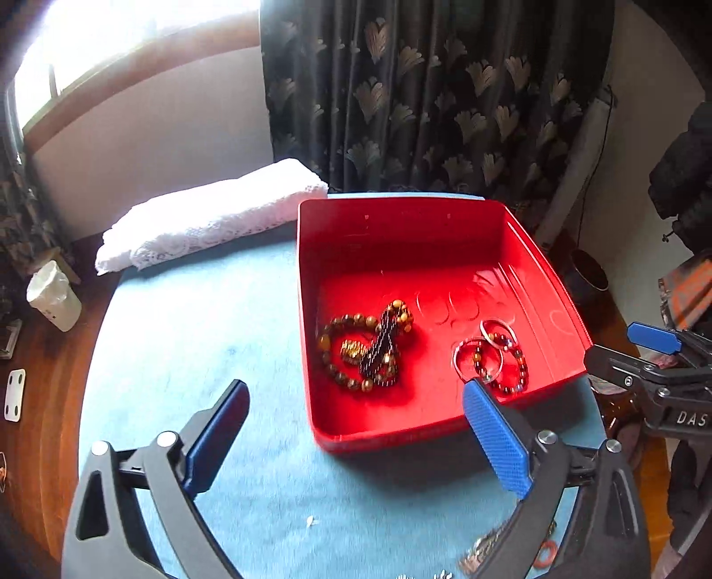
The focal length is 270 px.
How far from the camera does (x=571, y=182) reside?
72.3 cm

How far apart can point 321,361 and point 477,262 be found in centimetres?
22.8

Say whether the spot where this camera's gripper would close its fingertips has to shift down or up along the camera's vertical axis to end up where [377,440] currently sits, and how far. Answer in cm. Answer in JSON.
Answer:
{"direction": "down", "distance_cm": 4.8}

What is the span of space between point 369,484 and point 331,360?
0.108m

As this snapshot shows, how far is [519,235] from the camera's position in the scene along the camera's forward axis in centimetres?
27.1

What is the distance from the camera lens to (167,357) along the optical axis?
217 mm

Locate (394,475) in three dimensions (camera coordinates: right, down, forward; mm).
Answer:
(29, 130, 176)

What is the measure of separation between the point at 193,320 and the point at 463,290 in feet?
0.961

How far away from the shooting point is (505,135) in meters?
0.714

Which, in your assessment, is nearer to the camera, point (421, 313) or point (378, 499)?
point (378, 499)

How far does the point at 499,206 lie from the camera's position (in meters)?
0.287

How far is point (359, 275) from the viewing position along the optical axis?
292 mm

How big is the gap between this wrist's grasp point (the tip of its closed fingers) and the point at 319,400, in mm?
89

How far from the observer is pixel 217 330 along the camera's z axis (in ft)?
0.789

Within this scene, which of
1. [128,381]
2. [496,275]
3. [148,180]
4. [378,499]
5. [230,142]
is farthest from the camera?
[148,180]

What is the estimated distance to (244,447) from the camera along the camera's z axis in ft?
0.591

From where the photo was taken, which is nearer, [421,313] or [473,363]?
[473,363]

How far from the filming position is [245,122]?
63.4 cm

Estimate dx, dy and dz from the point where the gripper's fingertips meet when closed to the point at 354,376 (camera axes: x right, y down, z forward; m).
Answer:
(-0.001, 0.027, 0.092)

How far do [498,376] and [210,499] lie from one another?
0.884 feet

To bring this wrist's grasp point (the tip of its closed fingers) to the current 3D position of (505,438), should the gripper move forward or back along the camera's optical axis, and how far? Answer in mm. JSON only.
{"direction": "back", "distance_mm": 61}

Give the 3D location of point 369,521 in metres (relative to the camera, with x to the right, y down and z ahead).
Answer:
(0.010, 0.160, 0.153)

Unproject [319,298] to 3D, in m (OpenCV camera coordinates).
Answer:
(-0.036, -0.004, 0.270)

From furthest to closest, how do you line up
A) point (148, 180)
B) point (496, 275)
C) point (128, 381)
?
point (148, 180) > point (496, 275) > point (128, 381)

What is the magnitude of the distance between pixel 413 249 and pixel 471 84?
803 mm

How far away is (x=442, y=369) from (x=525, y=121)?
1.047m

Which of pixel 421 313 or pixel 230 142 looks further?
pixel 230 142
